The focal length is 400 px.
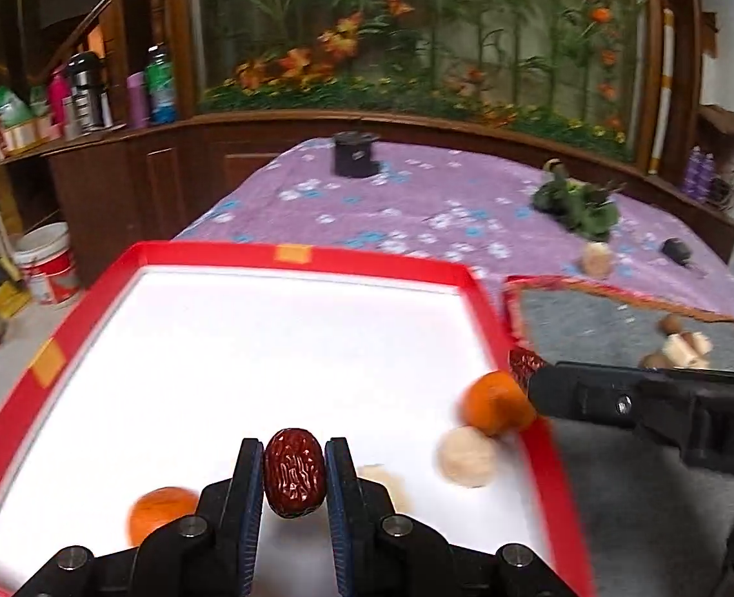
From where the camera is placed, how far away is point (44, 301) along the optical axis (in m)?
1.429

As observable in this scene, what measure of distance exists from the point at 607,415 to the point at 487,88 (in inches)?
58.39

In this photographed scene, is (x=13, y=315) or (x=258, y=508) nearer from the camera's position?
(x=258, y=508)

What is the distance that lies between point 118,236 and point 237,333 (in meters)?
1.495

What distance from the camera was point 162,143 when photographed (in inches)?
49.61

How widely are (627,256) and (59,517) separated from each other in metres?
0.608

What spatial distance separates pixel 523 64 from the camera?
1234 millimetres

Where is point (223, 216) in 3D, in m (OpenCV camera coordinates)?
(-0.146, -0.088, 0.390)

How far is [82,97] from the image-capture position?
4.074ft

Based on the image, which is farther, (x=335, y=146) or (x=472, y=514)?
(x=335, y=146)

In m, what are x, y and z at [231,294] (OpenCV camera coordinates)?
(-0.095, -0.004, 0.271)

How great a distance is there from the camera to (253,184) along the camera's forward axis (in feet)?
1.617

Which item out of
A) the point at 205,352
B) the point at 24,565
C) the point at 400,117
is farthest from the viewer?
the point at 400,117

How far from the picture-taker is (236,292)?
27.3 centimetres

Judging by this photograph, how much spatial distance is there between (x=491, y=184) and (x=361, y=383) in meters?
0.505

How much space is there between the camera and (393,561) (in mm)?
68

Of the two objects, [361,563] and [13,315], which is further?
[13,315]

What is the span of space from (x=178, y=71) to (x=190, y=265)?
1.320m

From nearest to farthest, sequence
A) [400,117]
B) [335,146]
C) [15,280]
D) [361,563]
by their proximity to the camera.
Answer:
[361,563] → [335,146] → [400,117] → [15,280]

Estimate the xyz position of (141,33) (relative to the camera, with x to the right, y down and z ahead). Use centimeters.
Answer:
(-81.6, -111.1, 114.6)

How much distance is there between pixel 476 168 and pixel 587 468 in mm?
612

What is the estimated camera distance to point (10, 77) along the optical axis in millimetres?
1115

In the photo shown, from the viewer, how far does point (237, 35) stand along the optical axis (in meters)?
1.187
